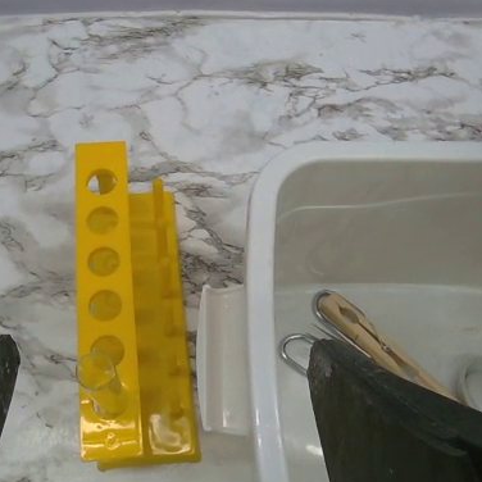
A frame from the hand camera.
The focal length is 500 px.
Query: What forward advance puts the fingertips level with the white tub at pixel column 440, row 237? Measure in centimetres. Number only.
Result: 17.9
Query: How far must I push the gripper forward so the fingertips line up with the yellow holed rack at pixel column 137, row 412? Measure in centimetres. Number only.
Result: 6.1
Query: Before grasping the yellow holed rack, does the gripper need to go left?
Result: yes
